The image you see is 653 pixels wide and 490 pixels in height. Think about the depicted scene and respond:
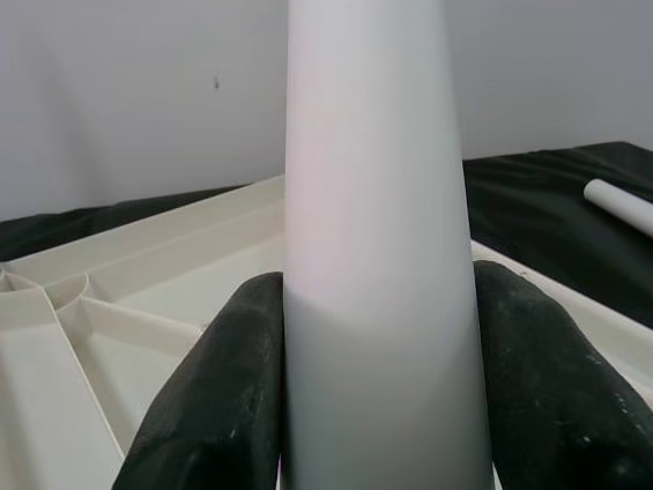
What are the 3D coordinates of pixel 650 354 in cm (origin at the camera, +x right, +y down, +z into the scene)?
(19.5, 6.6, 27.6)

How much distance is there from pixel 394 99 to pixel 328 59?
0.049 feet

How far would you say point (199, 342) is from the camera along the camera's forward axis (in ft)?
0.231

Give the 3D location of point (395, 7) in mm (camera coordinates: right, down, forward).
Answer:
(13, -44, 87)

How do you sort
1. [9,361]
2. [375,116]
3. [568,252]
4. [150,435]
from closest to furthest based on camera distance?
1. [150,435]
2. [375,116]
3. [9,361]
4. [568,252]

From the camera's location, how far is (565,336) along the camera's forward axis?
0.065 m

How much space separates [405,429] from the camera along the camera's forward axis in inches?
2.66

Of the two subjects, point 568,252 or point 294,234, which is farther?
point 568,252

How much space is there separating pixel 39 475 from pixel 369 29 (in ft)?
0.837

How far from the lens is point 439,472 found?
6.8 centimetres

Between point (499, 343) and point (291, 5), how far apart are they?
78 mm

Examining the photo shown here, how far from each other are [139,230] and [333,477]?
0.368m

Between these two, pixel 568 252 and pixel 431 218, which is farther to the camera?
pixel 568 252

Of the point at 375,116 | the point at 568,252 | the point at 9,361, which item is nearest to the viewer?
the point at 375,116

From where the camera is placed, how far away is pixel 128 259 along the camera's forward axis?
14.96 inches

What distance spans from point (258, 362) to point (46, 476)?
0.226 m

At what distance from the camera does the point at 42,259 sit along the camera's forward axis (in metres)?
0.361

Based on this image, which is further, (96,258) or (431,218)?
(96,258)

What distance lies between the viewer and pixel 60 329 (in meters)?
0.312

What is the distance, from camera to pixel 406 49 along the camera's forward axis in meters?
0.085

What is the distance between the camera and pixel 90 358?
29.8 cm

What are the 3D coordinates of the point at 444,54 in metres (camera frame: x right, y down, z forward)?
(0.023, -0.037, 0.091)
